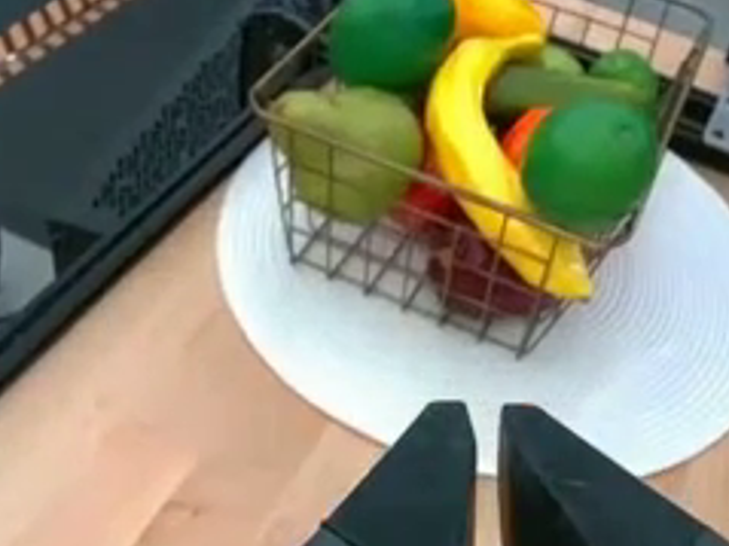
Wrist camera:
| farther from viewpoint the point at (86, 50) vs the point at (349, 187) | point at (86, 50) |
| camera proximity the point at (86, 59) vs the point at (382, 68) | point at (382, 68) |
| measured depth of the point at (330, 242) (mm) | 643 |
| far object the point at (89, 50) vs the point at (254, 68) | point at (89, 50) |
